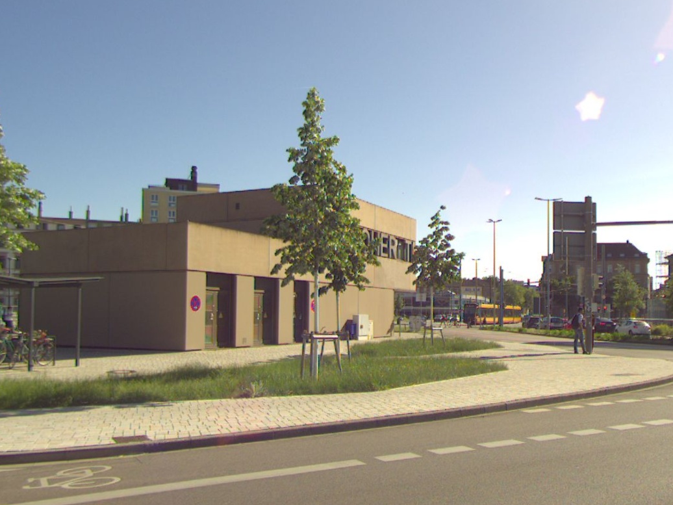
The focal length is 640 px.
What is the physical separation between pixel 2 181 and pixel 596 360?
1541 centimetres

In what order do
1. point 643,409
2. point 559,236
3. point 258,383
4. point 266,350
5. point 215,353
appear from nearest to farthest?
point 643,409
point 258,383
point 215,353
point 266,350
point 559,236

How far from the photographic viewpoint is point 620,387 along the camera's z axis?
468 inches

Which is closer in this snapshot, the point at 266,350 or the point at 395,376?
the point at 395,376

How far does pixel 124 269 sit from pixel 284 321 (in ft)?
24.4

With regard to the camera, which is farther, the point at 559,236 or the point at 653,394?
the point at 559,236

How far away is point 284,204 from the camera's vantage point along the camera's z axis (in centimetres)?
1483

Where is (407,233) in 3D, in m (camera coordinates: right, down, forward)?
(4.74, -1.18, 42.17)

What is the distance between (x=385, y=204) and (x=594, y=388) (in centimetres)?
2831

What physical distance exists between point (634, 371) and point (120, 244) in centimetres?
1900

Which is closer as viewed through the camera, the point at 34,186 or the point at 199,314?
the point at 34,186

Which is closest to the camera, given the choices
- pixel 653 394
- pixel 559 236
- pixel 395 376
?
pixel 653 394

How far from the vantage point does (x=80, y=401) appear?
10.9 m

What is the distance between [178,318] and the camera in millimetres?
23703

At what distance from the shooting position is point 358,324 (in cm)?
3459

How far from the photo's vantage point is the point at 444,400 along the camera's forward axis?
9570mm

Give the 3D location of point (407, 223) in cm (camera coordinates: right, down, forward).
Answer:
(473, -182, 4224)

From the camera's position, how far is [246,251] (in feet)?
88.5

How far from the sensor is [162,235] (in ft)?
79.7

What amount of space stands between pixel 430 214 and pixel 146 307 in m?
11.7

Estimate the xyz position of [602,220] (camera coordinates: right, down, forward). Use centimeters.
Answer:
(1095, -127, 2565)

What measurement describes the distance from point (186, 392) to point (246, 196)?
75.5 feet

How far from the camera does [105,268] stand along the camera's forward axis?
25.6 metres
